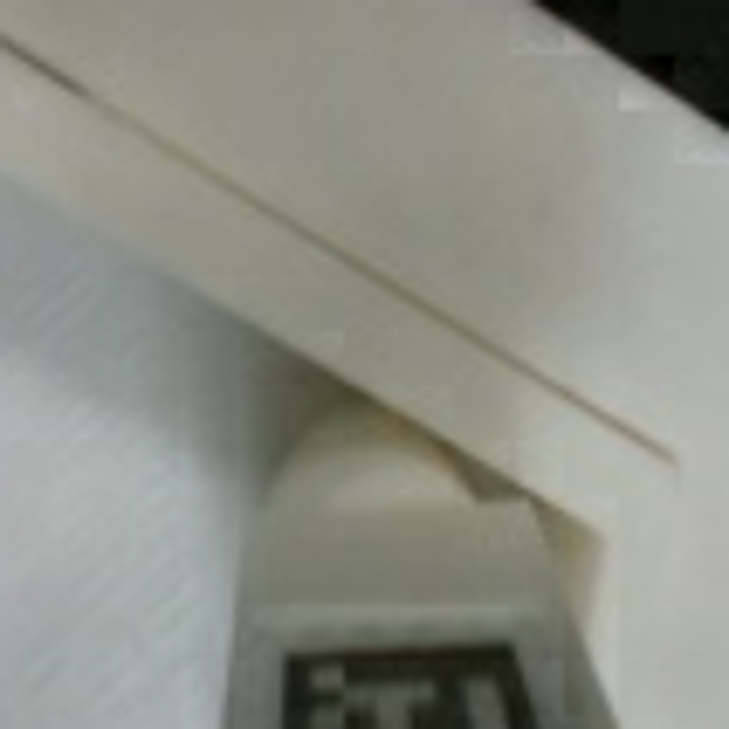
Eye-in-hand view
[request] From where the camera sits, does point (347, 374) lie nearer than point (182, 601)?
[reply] Yes.
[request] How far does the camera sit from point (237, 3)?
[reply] Approx. 4.4 inches.
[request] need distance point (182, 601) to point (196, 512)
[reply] Approx. 0.3 inches.
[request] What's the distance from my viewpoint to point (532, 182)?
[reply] Approx. 4.6 inches.
